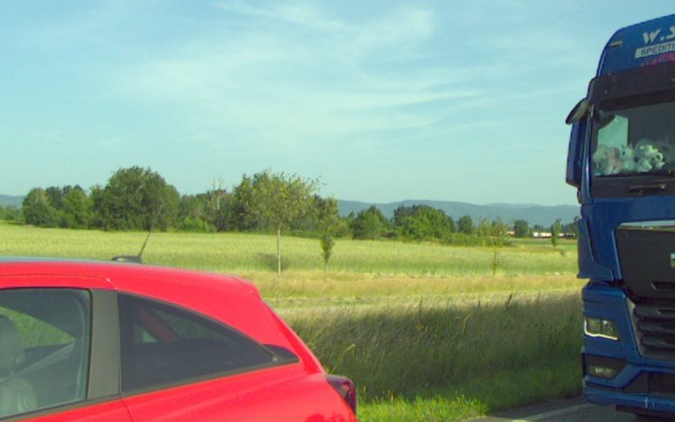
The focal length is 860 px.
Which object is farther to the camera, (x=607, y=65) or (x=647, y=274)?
(x=607, y=65)

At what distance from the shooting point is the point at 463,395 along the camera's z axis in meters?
8.82

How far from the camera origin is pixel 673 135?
8851mm

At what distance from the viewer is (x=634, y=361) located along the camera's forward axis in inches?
298

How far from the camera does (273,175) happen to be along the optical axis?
32.7m

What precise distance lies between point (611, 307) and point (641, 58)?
2.15m

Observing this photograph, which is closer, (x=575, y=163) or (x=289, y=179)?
(x=575, y=163)

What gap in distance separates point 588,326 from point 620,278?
1.69 ft

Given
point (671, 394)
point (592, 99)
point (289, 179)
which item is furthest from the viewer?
point (289, 179)

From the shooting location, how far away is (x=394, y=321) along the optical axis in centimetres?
1709

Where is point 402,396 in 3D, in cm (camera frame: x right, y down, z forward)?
(75, 211, 1013)

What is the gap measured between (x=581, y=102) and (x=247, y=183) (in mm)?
25728

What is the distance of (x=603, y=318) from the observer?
804 cm

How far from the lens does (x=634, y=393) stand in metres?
7.57

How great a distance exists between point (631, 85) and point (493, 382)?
13.7 feet

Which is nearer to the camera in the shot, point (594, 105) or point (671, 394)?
point (671, 394)

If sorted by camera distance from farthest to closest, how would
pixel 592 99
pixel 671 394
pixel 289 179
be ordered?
pixel 289 179 > pixel 592 99 > pixel 671 394

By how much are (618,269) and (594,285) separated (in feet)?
0.98

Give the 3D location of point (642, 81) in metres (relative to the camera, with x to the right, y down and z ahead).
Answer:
(2.65, -1.08, 7.85)

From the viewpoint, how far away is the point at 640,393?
754cm

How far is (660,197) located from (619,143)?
27.8 inches

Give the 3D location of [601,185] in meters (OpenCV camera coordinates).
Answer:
(2.34, -0.20, 7.89)

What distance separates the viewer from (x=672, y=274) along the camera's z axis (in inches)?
291
